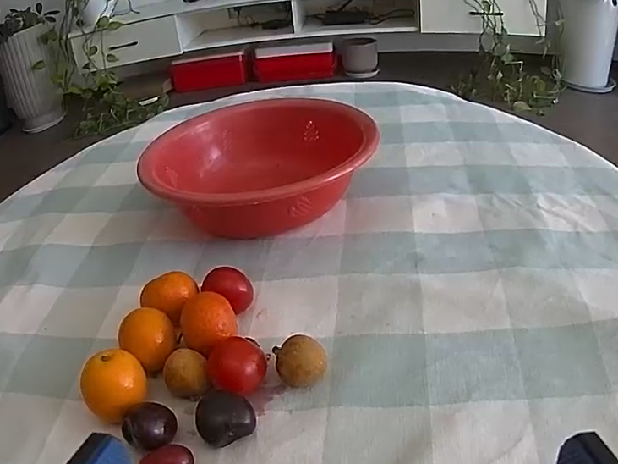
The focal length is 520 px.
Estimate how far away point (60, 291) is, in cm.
36.2
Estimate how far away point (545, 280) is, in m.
0.334
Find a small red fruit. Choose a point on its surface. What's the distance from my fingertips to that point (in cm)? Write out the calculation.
Where the fingertips would meet: at (345, 432), depth ~ 12.9 cm
Small red fruit: at (224, 279), depth ~ 31.9 cm
Forward = object depth - fingertip depth = 31.9 - 12.9 = 19.0 cm
Right of the fingertips ~ -7.4 cm
Down from the fingertips ~ -4.2 cm
Straight-line distance = sqrt(forward**2 + right**2 + down**2) = sqrt(19.0**2 + (-7.4)**2 + (-4.2)**2) = 20.8 cm
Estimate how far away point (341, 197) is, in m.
0.435
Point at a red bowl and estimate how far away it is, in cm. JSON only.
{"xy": [253, 168], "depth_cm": 48.0}
